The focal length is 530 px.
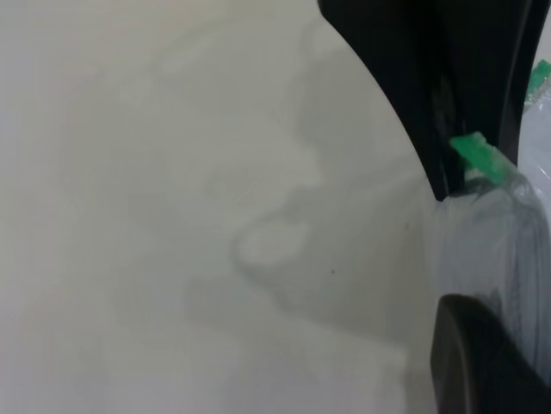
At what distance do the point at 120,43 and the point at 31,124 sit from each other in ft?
0.354

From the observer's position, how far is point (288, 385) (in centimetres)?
30.7

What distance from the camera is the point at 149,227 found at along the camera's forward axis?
1.258 ft

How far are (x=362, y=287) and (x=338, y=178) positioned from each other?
0.268 ft

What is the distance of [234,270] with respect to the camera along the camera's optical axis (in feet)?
1.151

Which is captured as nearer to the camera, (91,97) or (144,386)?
(144,386)

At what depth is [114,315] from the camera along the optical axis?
356mm

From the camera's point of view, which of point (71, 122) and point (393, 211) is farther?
point (71, 122)

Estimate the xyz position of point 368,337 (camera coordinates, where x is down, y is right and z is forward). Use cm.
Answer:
(7.3, 5.1, 30.9)

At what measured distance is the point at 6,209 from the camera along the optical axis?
1.372 ft

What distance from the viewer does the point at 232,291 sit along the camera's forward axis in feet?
1.127

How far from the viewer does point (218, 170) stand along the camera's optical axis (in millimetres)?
393

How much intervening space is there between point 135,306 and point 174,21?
10.57 inches

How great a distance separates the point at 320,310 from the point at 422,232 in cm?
8.0

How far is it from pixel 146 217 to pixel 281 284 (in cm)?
11.9

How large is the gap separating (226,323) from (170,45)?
10.40 inches

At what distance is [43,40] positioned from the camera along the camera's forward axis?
1.672 ft

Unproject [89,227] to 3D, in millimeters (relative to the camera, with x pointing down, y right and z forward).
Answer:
(10, -142, 395)

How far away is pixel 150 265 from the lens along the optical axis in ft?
1.208

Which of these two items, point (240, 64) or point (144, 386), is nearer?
point (144, 386)

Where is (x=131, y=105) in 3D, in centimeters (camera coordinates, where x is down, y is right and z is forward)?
(-9.0, -12.6, 44.5)
